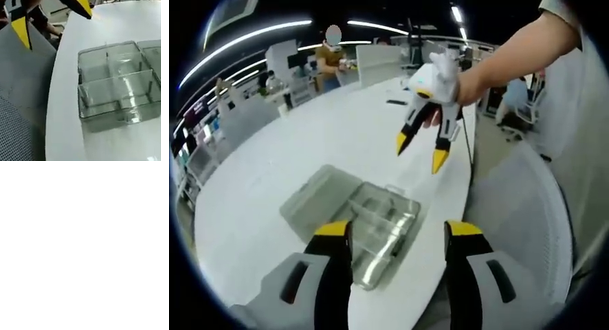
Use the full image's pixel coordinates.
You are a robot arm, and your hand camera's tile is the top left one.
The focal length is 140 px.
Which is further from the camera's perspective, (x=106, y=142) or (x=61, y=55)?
(x=61, y=55)

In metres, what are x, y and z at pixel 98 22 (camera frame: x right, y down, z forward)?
(0.057, -0.232, 0.526)

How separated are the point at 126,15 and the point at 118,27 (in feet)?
0.491

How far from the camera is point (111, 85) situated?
20.4 cm

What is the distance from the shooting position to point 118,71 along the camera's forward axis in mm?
255

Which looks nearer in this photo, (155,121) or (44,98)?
(155,121)

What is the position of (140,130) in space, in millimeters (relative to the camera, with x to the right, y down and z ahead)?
(84, 71, 177)

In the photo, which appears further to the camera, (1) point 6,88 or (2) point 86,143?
(1) point 6,88

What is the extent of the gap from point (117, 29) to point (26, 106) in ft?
1.147

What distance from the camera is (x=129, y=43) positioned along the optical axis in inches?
10.61

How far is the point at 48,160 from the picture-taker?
0.621 ft

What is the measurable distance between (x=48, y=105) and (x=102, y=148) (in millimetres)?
138

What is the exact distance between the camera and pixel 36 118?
281 millimetres

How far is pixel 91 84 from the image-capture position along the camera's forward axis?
0.200m

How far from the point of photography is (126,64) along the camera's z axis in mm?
244

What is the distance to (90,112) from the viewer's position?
226 mm

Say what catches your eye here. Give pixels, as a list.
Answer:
- clear divider wall (115,81)

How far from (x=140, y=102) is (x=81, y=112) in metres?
0.100
